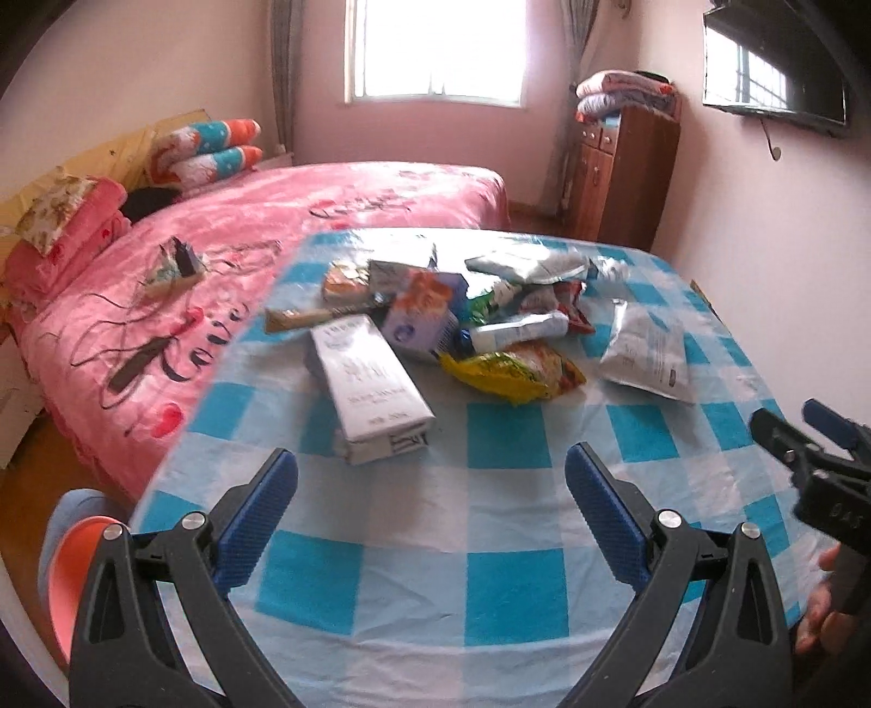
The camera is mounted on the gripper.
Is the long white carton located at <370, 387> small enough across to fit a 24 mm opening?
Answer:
Nope
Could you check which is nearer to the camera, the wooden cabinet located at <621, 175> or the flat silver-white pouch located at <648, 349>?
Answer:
The flat silver-white pouch
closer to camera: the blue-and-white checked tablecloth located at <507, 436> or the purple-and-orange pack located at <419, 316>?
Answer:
The blue-and-white checked tablecloth
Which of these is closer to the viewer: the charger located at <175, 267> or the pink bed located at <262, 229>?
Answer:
The charger
